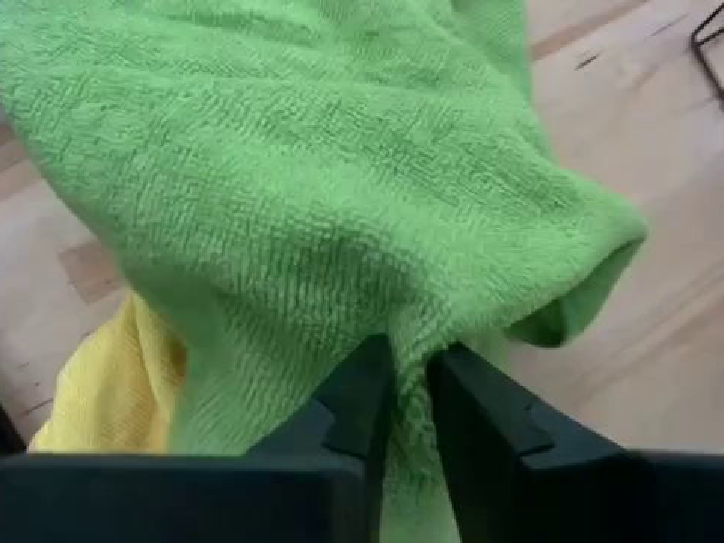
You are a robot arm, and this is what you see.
Which is farther from the spot the photo was taken from, the green towel @ (404,323) or the yellow towel @ (112,398)? yellow towel
Which is farther from the spot the photo was taken from, the spot at (86,504) or the spot at (361,157)? spot at (361,157)
Which is farther from the spot the photo was taken from, the spot at (711,153) or the spot at (49,355)? spot at (711,153)
Which is farther from the spot the photo was taken from, the spot at (44,325) or the spot at (367,157)? spot at (44,325)
the camera and the spot at (587,88) less than 11 centimetres apart? nope
How much distance lies between the green towel @ (404,323) and the yellow towel @ (112,398), point to point? Answer in centimeters. 13.5
Between the spot at (361,157) and the spot at (711,153), how far is it? Answer in centimeters. 21.4
